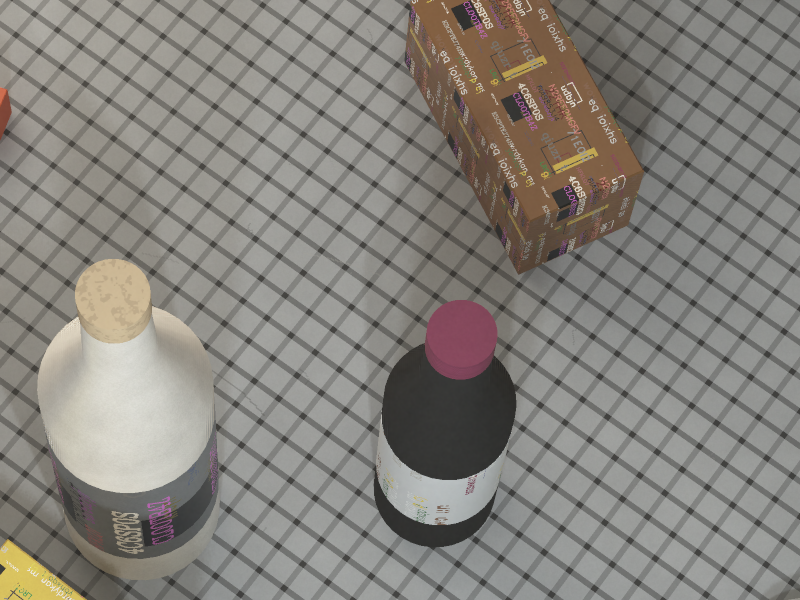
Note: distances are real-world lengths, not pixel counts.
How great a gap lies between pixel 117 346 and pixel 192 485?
160 mm

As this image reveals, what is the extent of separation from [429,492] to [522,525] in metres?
0.11

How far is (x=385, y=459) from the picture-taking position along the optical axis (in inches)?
56.26

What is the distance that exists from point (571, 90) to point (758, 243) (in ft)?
0.44

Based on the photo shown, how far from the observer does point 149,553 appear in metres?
1.45

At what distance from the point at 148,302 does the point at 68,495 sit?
0.21 m

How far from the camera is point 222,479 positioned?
1515mm

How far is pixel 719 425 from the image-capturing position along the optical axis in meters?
1.53

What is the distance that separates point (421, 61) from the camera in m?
1.56

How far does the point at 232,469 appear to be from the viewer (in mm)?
1517

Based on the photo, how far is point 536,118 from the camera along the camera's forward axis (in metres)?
1.51

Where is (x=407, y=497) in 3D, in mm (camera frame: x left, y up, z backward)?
(-4, -92, -1443)

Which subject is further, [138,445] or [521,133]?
[521,133]

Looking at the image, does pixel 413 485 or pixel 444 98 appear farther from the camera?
pixel 444 98

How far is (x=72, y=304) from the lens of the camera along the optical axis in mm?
1543

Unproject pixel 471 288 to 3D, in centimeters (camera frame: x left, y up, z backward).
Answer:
(-3.6, 0.6, -155.4)

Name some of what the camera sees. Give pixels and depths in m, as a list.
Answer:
- box (523, 123): 1.506 m
